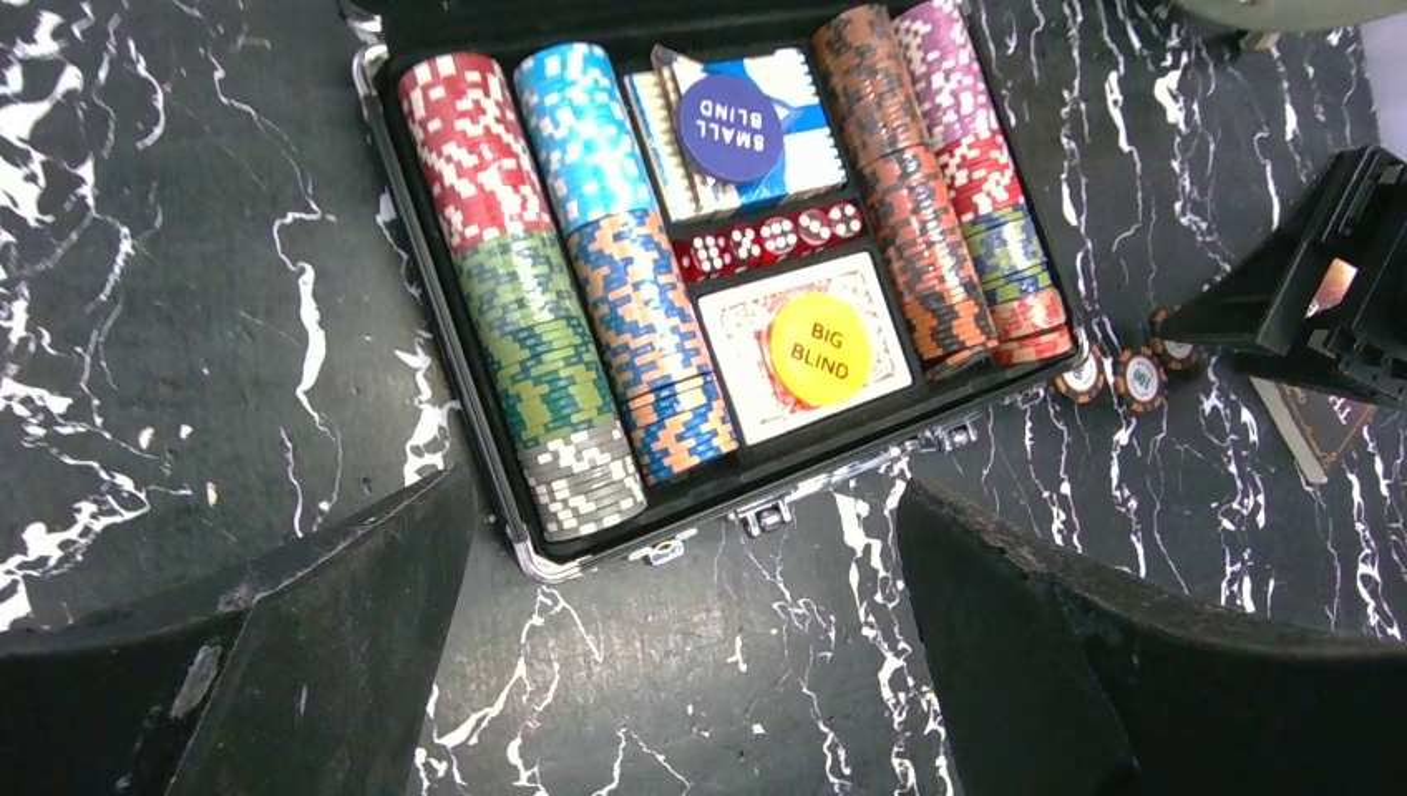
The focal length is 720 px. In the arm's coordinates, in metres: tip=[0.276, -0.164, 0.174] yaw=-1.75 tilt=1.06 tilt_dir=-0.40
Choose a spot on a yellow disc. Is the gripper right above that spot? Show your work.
Yellow disc: pixel (818, 339)
Going straight down, the gripper lands at: (564, 497)
Error right in the image ≈ 0.108 m
Error up in the image ≈ 0.067 m
Image right, in the arm's axes = (cos(yaw), sin(yaw)) = (cos(-1.75), sin(-1.75)) = (-0.178, -0.984)
Image up, in the arm's axes = (-sin(yaw), cos(yaw)) = (0.984, -0.178)
Move = error right × image right + error up × image up = 0.108 × (-0.178, -0.984) + 0.067 × (0.984, -0.178) = (0.047, -0.118) m
Goal = tip + move = (0.276, -0.164) + (0.047, -0.118) = (0.323, -0.282) m
Length of the move = √(0.047² + (-0.118)²) = 0.127 m
Lined up (within 0.02 m)? 0.127 ≥ 0.02, so no
